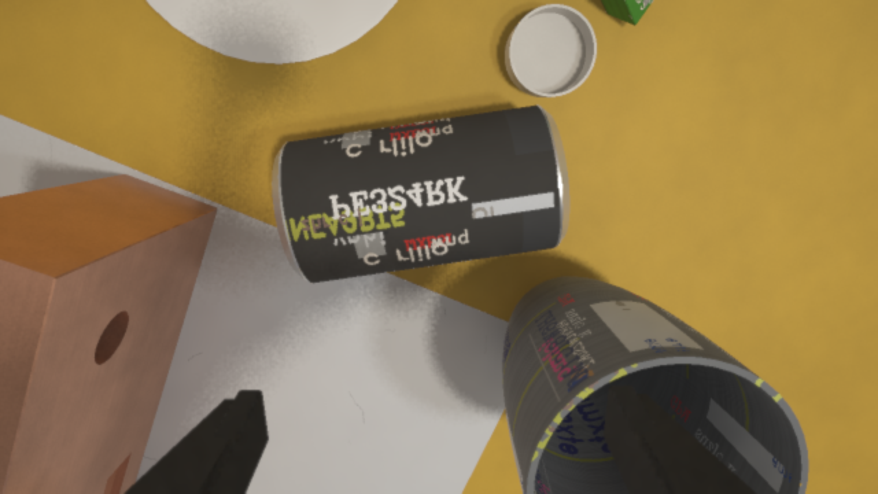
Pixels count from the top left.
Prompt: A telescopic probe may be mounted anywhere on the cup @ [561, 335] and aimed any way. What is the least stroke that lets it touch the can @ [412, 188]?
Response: 20 millimeters

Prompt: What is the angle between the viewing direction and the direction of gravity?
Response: 13 deg

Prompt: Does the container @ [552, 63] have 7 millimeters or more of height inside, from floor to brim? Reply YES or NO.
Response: YES

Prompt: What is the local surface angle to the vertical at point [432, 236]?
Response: 65 deg

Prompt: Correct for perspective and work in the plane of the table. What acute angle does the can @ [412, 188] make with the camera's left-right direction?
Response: 8 deg

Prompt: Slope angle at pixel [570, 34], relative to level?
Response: 0 deg

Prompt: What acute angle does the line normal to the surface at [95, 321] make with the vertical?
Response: 90 deg

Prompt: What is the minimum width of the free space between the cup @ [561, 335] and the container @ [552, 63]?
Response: 90 millimeters

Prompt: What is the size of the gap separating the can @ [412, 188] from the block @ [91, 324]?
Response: 47 millimeters

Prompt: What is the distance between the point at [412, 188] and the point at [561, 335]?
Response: 82 millimeters

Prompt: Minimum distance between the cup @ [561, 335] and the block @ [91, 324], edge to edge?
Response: 154 millimeters

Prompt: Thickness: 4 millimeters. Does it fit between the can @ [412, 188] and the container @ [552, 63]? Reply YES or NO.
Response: YES

